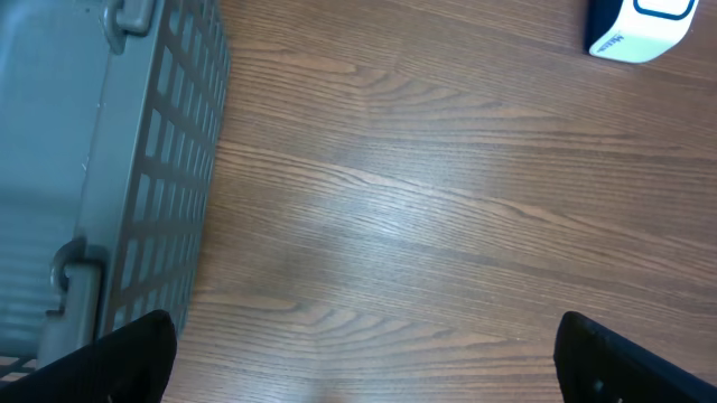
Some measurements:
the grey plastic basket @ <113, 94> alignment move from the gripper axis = Left: 11.7 cm, up: 4.3 cm.
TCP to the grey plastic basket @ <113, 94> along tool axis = 10.5 cm.
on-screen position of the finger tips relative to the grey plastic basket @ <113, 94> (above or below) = Below.
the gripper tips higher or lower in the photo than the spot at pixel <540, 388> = Higher.
